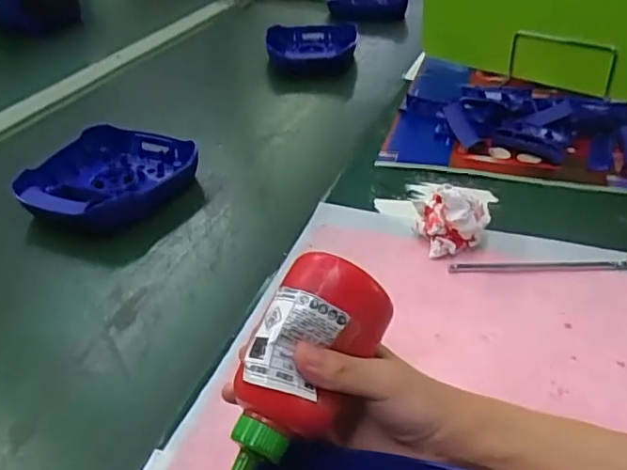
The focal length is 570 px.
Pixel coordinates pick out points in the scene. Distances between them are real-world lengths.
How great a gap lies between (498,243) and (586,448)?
10.10 inches

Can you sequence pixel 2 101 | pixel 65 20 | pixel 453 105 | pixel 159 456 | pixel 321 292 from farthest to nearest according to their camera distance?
pixel 2 101, pixel 65 20, pixel 453 105, pixel 159 456, pixel 321 292

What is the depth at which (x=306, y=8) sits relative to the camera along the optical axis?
1.334 m

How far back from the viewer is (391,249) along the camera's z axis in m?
0.552

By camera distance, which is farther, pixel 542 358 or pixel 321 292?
pixel 542 358

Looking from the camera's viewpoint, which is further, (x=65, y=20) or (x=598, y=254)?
(x=65, y=20)

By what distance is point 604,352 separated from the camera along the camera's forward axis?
43.7cm

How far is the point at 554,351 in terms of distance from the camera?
1.440 feet

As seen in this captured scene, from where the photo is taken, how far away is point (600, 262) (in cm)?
52.2

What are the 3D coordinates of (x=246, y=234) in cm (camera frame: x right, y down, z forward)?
(-7.1, 0.0, 60.3)

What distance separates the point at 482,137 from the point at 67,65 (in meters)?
1.115

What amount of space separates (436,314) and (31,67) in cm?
131.0

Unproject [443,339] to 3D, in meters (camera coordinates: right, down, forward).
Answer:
(0.105, 0.085, 0.456)

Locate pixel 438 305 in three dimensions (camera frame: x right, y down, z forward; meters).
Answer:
(0.107, 0.061, 0.485)

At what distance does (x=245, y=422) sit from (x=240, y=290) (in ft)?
0.736

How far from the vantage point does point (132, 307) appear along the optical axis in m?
0.520

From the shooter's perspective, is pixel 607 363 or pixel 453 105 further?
pixel 453 105

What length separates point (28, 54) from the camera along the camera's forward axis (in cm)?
135.9

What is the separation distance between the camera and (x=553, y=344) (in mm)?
446

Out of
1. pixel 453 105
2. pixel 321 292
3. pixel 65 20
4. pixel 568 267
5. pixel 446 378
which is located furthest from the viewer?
pixel 65 20

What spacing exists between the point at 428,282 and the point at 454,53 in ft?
1.765

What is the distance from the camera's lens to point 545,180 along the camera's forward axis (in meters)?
0.649

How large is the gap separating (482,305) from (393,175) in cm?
23.9
